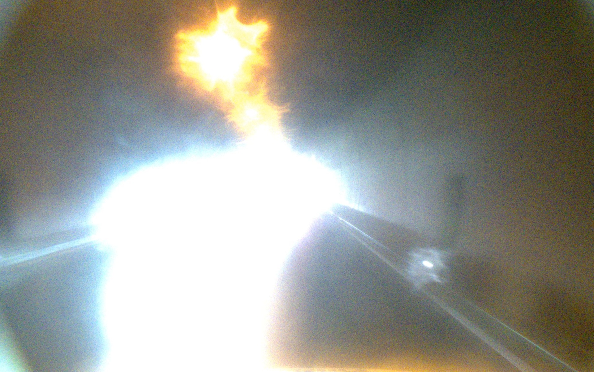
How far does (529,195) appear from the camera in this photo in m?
7.96

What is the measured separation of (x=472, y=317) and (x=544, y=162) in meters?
3.06

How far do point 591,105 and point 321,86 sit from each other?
12.8 meters

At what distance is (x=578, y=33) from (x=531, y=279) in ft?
10.8

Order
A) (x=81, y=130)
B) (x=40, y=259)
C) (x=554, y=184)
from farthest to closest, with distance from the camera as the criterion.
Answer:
1. (x=81, y=130)
2. (x=40, y=259)
3. (x=554, y=184)

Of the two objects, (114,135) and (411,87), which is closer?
(411,87)

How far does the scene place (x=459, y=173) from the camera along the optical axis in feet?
38.1

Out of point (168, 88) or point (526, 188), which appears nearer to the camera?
point (526, 188)

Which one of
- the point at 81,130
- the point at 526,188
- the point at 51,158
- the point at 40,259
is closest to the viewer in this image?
the point at 526,188

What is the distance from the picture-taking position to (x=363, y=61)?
15.0 metres

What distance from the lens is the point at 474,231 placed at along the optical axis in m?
9.99

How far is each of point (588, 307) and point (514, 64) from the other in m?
4.12

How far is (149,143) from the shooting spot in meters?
22.9

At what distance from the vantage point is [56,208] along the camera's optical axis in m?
14.0

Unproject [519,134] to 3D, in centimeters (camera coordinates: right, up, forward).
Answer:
(355, 75, 814)

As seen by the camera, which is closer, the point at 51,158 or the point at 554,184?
the point at 554,184

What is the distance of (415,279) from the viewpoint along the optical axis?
828 cm

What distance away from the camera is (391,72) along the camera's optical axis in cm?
1519

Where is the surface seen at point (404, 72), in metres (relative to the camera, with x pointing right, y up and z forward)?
(2.93, 3.00, 14.29)

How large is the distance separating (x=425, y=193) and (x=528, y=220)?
6.23m

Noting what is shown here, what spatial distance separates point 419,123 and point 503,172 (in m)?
5.53

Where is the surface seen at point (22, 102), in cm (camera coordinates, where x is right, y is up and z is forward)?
(-678, 186, 1210)

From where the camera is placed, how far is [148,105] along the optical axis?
20592 mm
